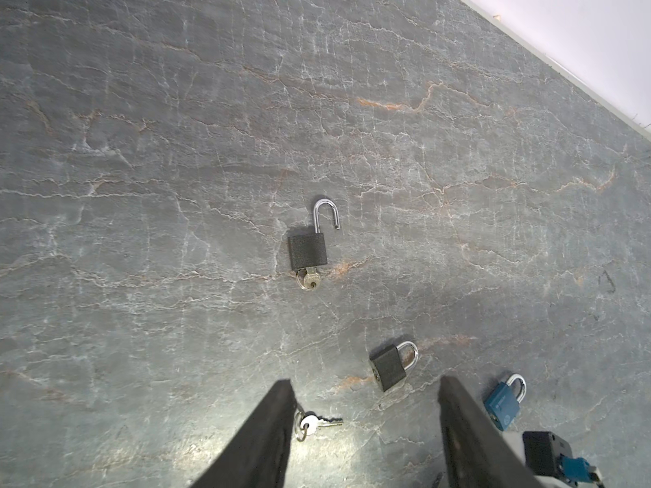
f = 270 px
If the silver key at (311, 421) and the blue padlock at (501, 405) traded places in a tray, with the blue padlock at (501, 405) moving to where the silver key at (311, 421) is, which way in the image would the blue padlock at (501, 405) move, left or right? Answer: left
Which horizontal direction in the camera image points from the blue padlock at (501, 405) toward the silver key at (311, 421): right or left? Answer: left
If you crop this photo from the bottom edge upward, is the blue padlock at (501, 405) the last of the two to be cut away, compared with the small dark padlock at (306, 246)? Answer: no
